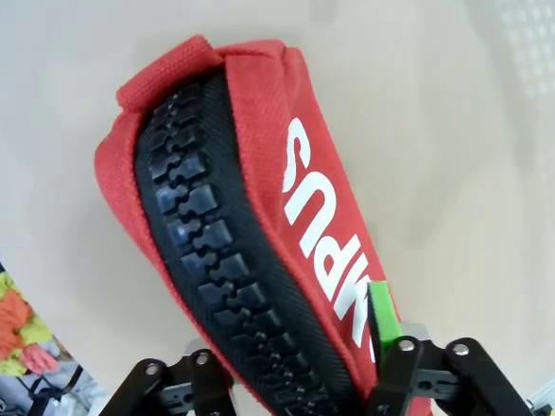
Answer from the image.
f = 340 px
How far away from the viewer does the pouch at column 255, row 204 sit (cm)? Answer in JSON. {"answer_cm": 7.2}
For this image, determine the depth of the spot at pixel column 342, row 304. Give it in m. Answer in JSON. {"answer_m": 0.140}
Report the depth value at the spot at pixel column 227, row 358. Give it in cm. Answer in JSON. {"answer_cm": 7.8}
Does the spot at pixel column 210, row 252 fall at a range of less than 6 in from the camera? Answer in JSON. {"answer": true}
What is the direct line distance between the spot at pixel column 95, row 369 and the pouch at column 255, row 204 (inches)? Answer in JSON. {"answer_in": 8.6}
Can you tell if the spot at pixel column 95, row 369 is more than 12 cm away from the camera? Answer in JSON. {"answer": true}
